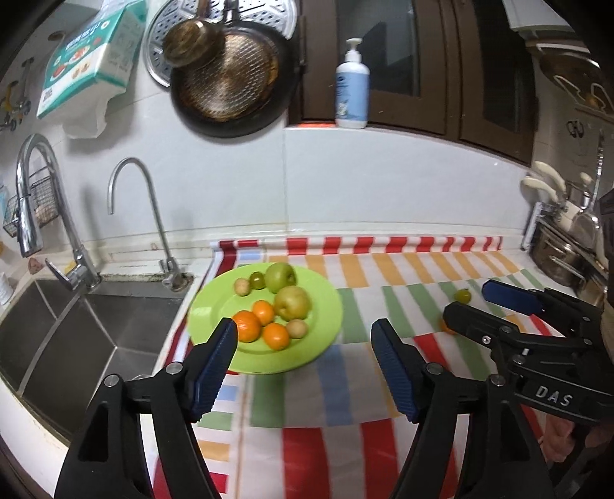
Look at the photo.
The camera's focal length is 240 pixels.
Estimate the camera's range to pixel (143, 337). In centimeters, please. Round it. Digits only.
30
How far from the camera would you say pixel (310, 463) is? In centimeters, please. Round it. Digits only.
16
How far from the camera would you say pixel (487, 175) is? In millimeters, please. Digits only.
412
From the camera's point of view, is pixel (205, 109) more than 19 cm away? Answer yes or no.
Yes.
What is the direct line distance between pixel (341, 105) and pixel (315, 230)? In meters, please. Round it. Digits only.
0.26
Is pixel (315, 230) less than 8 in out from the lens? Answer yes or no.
No.
